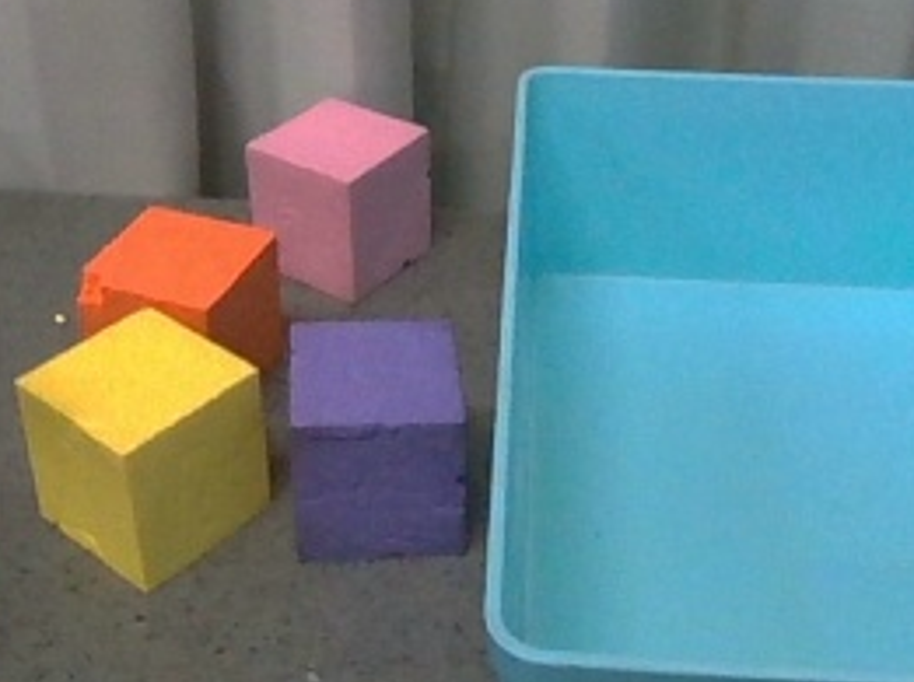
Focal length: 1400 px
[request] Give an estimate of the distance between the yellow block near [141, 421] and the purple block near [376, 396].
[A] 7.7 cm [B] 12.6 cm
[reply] A
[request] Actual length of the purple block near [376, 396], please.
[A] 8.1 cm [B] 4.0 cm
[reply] A
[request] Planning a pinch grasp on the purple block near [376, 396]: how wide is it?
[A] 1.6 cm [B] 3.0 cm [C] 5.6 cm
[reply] C
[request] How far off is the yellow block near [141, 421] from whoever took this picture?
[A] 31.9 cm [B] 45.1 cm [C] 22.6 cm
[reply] B
